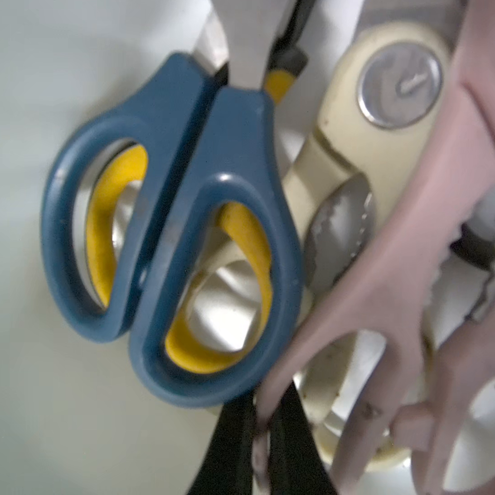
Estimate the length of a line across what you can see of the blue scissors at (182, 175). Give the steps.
Physical size ≈ 5.9 cm
Edges: (50, 170), (280, 180)
Size in pixels = √((280 - 50)² + (180 - 170)²) = 230 px
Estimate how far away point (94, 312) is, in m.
0.091
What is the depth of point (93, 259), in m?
0.094
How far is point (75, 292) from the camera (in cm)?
9.2
